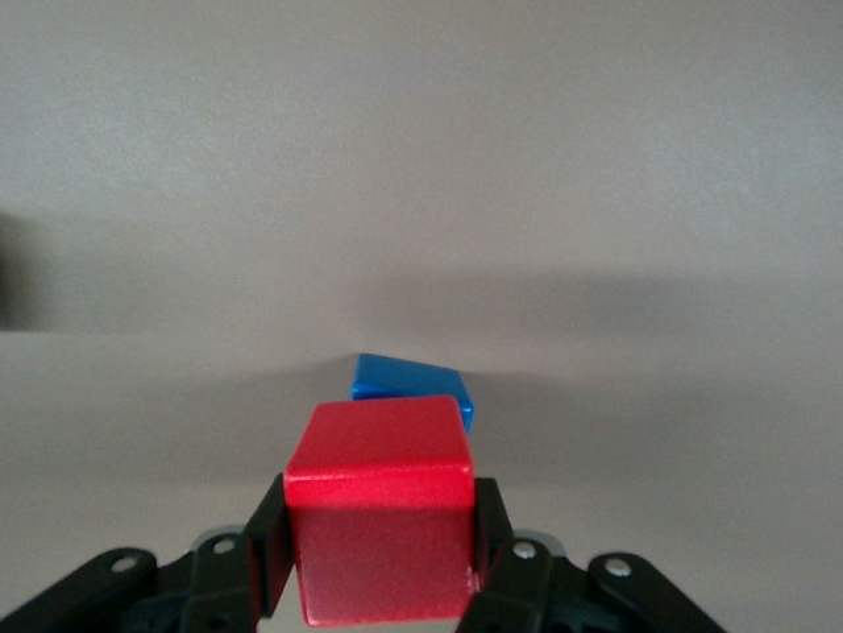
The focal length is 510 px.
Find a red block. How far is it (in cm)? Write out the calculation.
Pixel: (383, 507)
Edge pixels: (290, 516), (474, 505)
Apparent size = √((474 − 290)² + (516 − 505)²) = 184 px
True size ≈ 5.0 cm
Depth = focal length × true size ÷ apparent size = 510 × 5.0 ÷ 184 = 13.9 cm
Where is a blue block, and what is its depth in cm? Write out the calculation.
Pixel: (411, 385)
Edge pixels: (355, 371), (473, 404)
Apparent size = √((473 − 355)² + (404 − 371)²) = 123 px
True size ≈ 5.3 cm
Depth = focal length × true size ÷ apparent size = 510 × 5.3 ÷ 123 = 22.0 cm
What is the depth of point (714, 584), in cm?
28.8
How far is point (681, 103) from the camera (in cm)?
23.3
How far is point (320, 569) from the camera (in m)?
0.139
